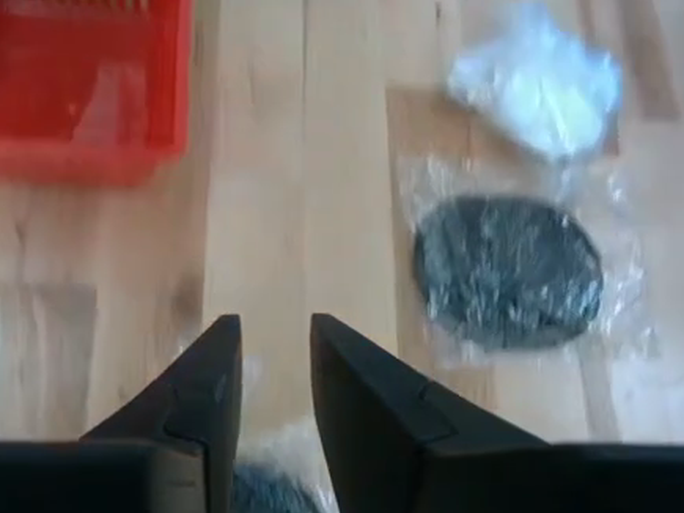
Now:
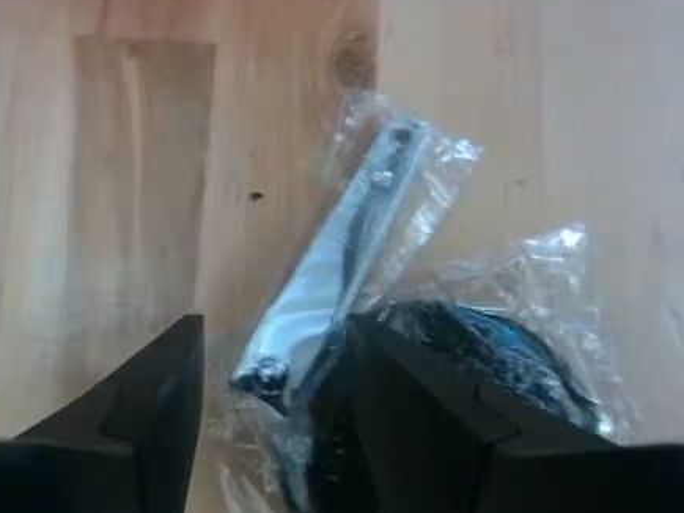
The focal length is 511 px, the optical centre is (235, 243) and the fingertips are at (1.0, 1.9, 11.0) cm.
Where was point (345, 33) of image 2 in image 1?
[182, 279]
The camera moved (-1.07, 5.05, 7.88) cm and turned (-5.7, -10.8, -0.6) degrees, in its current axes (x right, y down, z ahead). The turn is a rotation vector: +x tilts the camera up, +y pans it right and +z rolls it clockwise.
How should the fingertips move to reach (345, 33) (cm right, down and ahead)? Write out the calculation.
In image 1: (182, 279)
Lens distortion: small
With the camera's turn undone = (182, 279) rotated by (5.7, 10.8, 0.6) degrees = (279, 228)
Shift in y = 228 - 33 = 195 px
Pixels from centre = 228 - 243 = -15 px
Depth = (focal length × move down - pixels from centre × move ahead) / shift = (511 × 5.05 - (-15) × 7.88) / 195 = (2580.55 - (-118.2)) / 195 = 2698.75 / 195 = 13.8 cm
Right of the camera = (x - centre x) × depth / focal length = (345 - 235) × 13.8 / 511 = 3.0 cm
Down from the camera = (y - centre y) × depth / focal length = (33 - 243) × 13.8 / 511 = -5.7 cm
From the fingertips = (right, down, depth) - fingertips = (3.0, -5.7, 13.8) - (1.0, 1.9, 11.0) = (2.0, -7.6, 2.8) cm
Is that point where the fingertips would close? no
